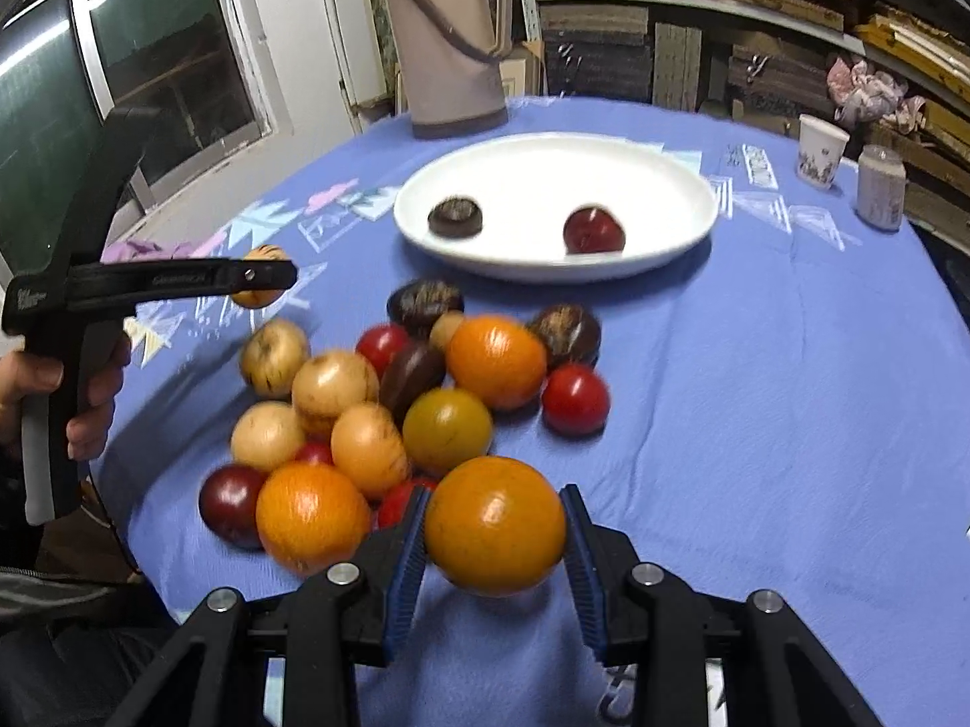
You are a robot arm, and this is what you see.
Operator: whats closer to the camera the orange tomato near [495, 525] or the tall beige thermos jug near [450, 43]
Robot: the orange tomato
